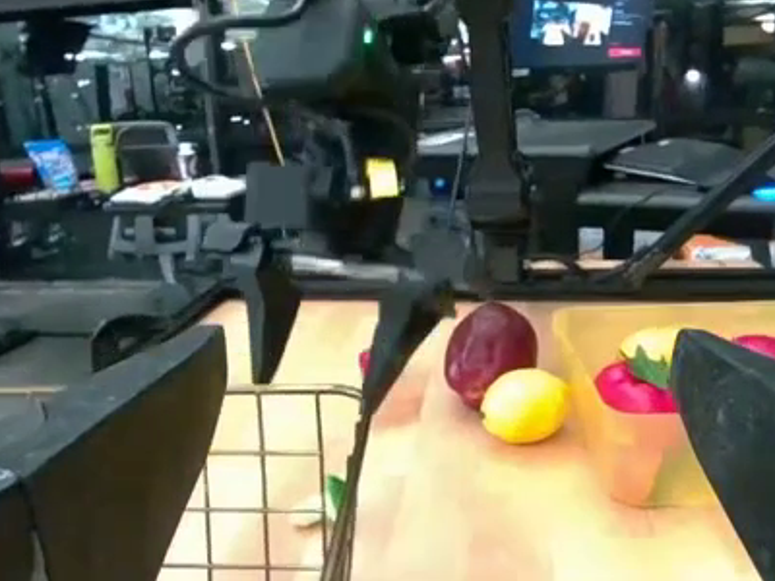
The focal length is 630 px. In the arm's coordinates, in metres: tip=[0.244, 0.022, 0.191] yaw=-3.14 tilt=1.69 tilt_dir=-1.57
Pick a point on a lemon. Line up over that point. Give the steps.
Lemon: at (524, 407)
Going straight down, the gripper lands: below the image
Error right in the image ≈ 0.067 m
Error up in the image ≈ 0.307 m
Image right, in the arm's axes = (cos(yaw), sin(yaw)) = (cos(-3.14), sin(-3.14)) = (-1.000, -0.002)
Image up, in the arm's axes = (-sin(yaw), cos(yaw)) = (0.002, -1.000)
Move = error right · image right + error up · image up = 0.067 · (-1.000, -0.002) + 0.307 · (0.002, -1.000) = (-0.066, -0.307) m
Goal = tip + move = (0.244, 0.022) + (-0.066, -0.307) = (0.178, -0.285) m
Length of the move = √((-0.066)² + (-0.307)²) = 0.314 m
Lined up before moving (within 0.02 m)? 0.314 ≥ 0.02, so no
